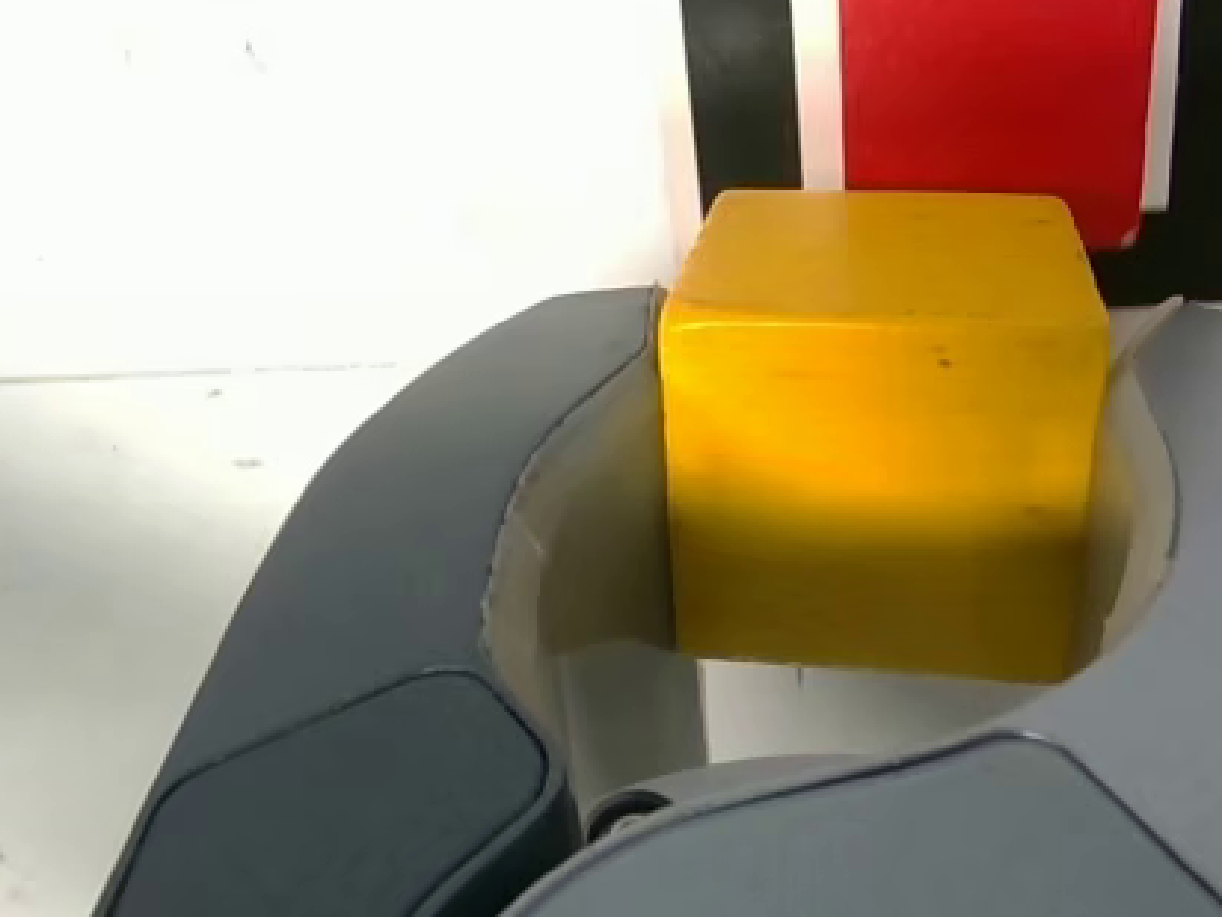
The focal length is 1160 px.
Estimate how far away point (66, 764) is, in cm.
29.1
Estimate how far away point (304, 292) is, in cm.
22.4
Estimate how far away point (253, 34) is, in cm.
20.3
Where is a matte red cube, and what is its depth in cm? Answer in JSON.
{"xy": [1001, 78], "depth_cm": 14.8}
